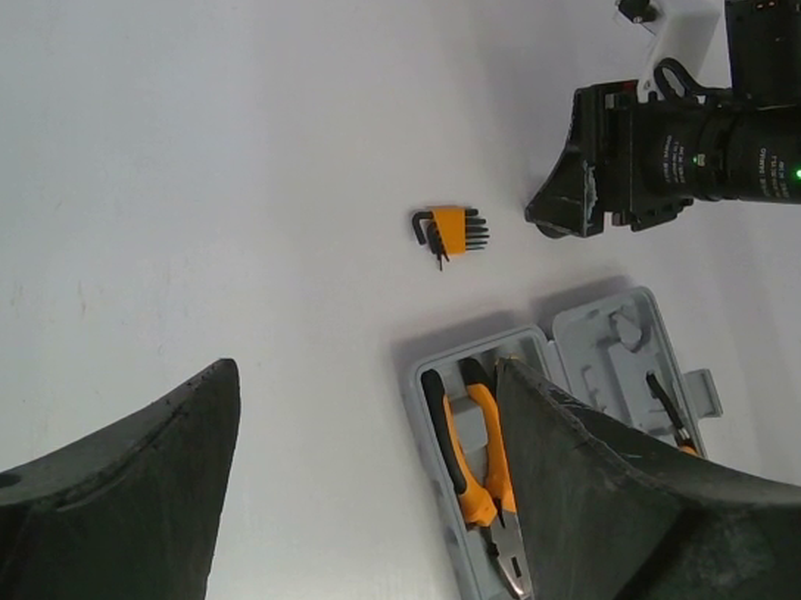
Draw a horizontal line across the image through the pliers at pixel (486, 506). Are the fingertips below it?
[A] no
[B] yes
[A] no
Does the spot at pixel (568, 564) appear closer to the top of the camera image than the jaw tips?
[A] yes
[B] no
[B] no
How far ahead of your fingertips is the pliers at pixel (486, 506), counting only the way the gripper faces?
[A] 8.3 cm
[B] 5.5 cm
[B] 5.5 cm
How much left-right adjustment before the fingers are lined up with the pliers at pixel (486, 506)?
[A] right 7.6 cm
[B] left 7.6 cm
[A] right 7.6 cm
